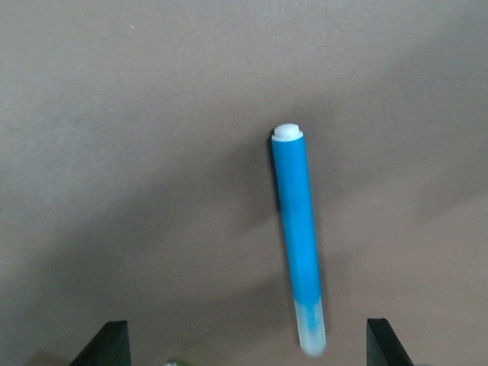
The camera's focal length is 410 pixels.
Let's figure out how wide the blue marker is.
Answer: 1.5 cm
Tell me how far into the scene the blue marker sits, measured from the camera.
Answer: 19.1 cm
